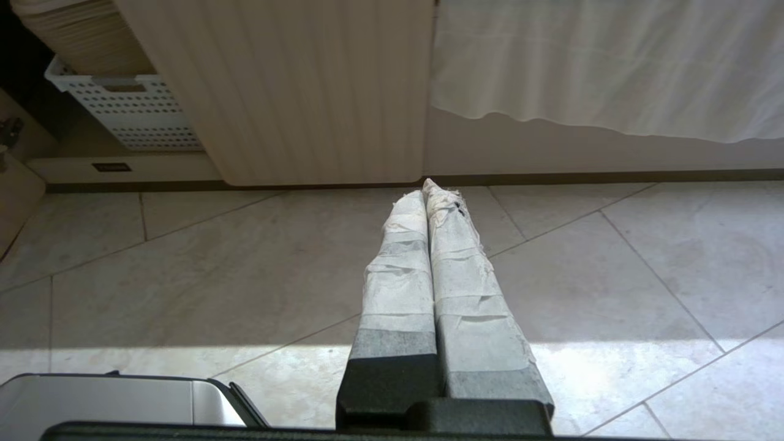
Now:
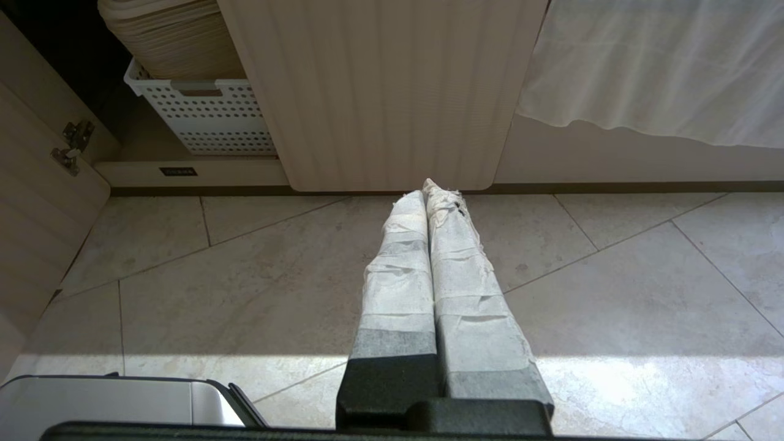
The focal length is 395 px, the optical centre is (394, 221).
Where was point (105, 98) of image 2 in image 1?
[44, 95]
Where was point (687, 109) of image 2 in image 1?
[596, 100]
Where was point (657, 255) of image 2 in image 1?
[583, 244]
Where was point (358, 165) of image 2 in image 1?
[286, 158]
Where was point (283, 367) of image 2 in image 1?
[208, 357]
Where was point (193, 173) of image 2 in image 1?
[127, 168]
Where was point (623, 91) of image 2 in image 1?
[530, 82]
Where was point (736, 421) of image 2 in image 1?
[643, 402]
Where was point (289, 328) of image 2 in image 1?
[217, 320]
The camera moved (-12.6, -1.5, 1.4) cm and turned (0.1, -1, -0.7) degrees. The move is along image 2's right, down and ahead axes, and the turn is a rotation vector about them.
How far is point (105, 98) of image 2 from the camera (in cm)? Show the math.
Match in image 1: (44, 95)
Lens distortion: small
With the camera's turn undone = (44, 95) rotated by (-0.1, 1, 0.7) degrees = (58, 93)
Shift in x = 58 − 105 = -47 px
Pixels from centre = 58 − 394 = -336 px
Depth = (focal length × move right − pixels from centre × move ahead) / shift = (395 × (-12.6) − (-336) × 1.4) / (-47) = (-4977 − (-470.4)) / (-47) = -4506.6 / (-47) = 95.9 cm
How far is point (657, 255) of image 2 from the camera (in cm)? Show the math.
Match in image 1: (583, 244)
Lens distortion: small
With the camera's turn undone = (583, 244) rotated by (-0.1, 1, 0.7) degrees = (591, 247)
Shift in x = 591 − 657 = -66 px
Pixels from centre = 591 − 394 = 197 px
Depth = (focal length × move right − pixels from centre × move ahead) / shift = (395 × (-12.6) − 197 × 1.4) / (-66) = (-4977 − 275.8) / (-66) = -5252.8 / (-66) = 79.6 cm
